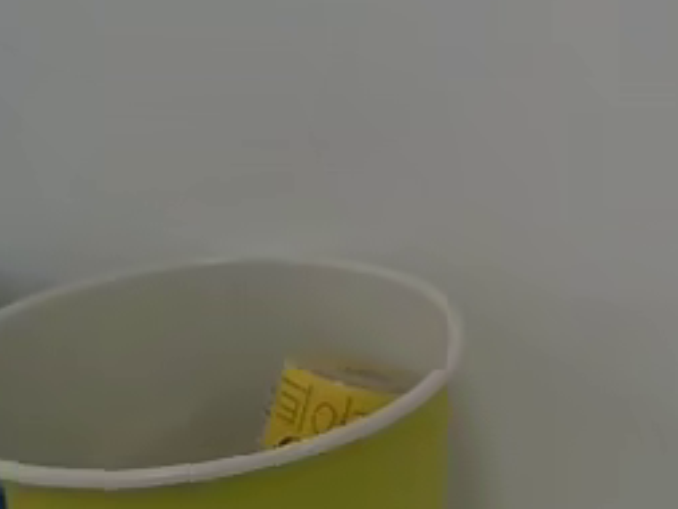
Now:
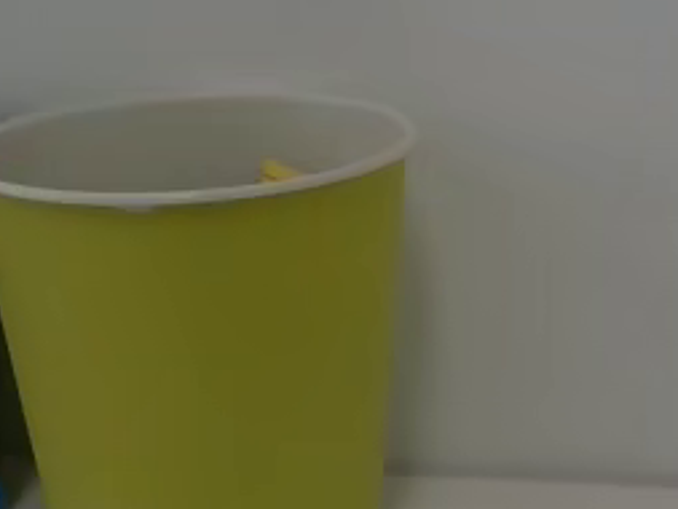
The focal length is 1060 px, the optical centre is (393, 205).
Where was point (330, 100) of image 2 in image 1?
[361, 275]
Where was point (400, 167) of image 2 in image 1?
[444, 391]
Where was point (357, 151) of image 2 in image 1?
[394, 338]
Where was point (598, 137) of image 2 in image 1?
out of view
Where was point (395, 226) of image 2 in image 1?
[441, 456]
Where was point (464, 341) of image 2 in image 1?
out of view
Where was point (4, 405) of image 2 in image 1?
out of view
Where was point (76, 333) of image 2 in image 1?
out of view
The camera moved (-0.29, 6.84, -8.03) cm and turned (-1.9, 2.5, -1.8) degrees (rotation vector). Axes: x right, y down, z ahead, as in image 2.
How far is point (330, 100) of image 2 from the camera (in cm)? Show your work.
In image 1: (361, 275)
Lens distortion: small
Corrected for the turn = (361, 275) rotated by (1.9, -2.5, 1.8) degrees = (313, 238)
Disparity in y = 238 - 100 = 138 px
Pixels from centre = 238 - 205 = 33 px
Depth = (focal length · move down - pixels from centre · move ahead) / disparity = (1060 · 6.84 - 33 · (-8.03)) / 138 = (7250.4 - (-264.99)) / 138 = 7515.39 / 138 = 54.5 cm
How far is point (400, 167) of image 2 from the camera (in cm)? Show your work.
In image 1: (444, 391)
Lens distortion: small
Corrected for the turn = (444, 391) rotated by (1.9, -2.5, 1.8) degrees = (392, 356)
Disparity in y = 356 - 167 = 189 px
Pixels from centre = 356 - 205 = 151 px
Depth = (focal length · move down - pixels from centre · move ahead) / disparity = (1060 · 6.84 - 151 · (-8.03)) / 189 = (7250.4 - (-1212.53)) / 189 = 8462.93 / 189 = 44.8 cm
